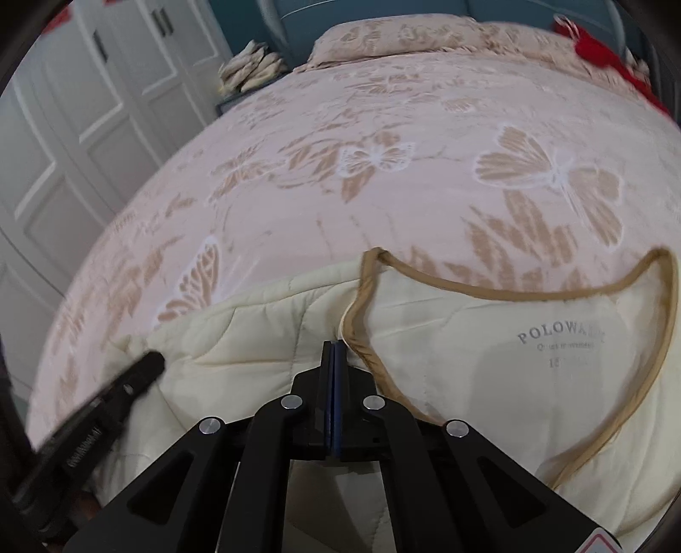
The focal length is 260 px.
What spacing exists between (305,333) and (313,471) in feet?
0.187

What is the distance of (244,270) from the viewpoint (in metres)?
0.144

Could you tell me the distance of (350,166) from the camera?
180 millimetres

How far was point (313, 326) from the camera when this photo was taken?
0.111m

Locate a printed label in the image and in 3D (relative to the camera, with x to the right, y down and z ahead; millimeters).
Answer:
(557, 336), at (83, 19, 76)

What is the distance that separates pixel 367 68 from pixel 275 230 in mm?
607

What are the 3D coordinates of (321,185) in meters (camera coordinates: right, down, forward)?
(-0.014, -0.070, 0.173)

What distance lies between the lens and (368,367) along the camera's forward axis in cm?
9.5

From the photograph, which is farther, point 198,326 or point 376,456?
point 198,326

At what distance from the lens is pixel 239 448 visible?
6.1cm

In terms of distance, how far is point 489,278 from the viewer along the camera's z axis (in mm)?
99

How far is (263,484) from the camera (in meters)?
0.043

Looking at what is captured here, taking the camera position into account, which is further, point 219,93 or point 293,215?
point 219,93

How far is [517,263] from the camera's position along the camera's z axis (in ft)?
0.324

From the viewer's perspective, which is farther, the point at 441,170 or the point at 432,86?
the point at 432,86

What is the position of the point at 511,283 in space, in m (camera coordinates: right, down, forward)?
(0.071, -0.002, 0.095)

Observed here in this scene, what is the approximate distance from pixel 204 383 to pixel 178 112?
1379 millimetres

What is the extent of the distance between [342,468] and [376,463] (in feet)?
0.039
